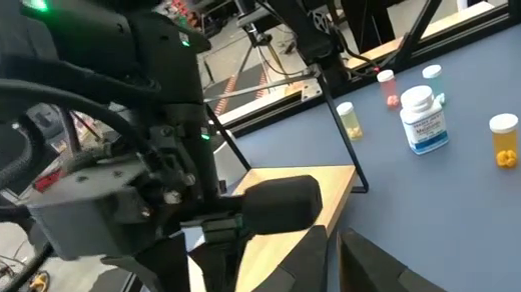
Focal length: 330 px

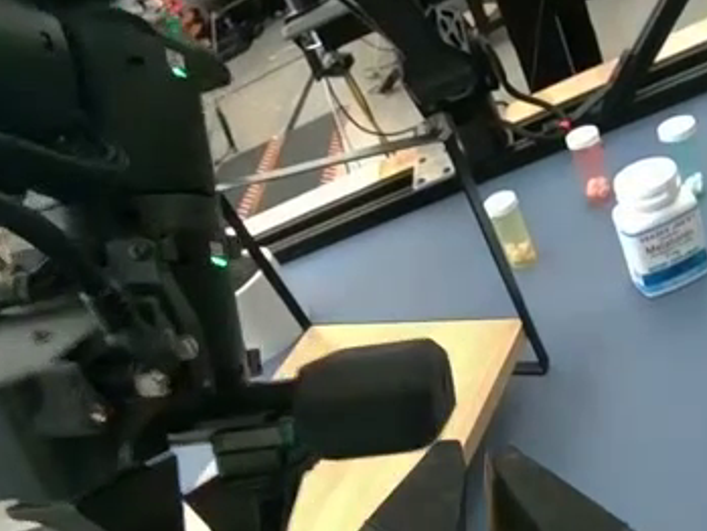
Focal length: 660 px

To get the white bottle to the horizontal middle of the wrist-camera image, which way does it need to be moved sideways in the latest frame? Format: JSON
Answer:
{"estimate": "left"}
